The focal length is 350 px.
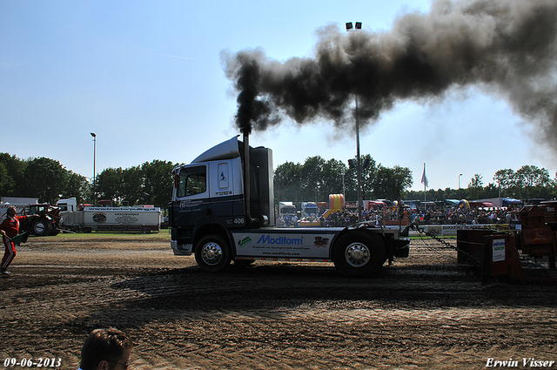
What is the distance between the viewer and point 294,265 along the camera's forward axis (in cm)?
1073

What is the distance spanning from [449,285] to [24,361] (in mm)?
7076

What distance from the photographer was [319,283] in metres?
7.64

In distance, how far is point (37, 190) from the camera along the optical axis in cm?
7694

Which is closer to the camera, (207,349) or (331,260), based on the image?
(207,349)

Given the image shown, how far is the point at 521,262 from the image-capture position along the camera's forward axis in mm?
8016

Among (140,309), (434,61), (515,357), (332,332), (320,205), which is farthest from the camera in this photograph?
(320,205)

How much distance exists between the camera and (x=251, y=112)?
38.9 feet

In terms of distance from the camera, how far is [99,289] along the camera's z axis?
723 cm

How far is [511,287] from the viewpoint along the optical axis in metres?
6.80

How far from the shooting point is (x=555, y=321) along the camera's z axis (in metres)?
4.79

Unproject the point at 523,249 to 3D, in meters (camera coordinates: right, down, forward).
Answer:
(6.16, 1.62, 8.90)

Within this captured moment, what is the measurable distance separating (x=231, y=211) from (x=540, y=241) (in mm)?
7663

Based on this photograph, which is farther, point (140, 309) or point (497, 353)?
point (140, 309)

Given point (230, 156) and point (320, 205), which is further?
point (320, 205)

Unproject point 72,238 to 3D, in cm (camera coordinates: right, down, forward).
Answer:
(-1381, 356, 2377)

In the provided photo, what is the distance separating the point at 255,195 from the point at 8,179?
274ft

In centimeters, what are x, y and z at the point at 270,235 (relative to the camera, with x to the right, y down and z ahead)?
(-20, 124, 868)

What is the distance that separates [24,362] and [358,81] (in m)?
11.9

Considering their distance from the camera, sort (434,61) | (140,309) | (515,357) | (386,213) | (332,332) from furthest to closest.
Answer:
1. (386,213)
2. (434,61)
3. (140,309)
4. (332,332)
5. (515,357)

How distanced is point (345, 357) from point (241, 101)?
379 inches

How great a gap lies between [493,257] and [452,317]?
114 inches

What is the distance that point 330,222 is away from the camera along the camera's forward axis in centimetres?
2842
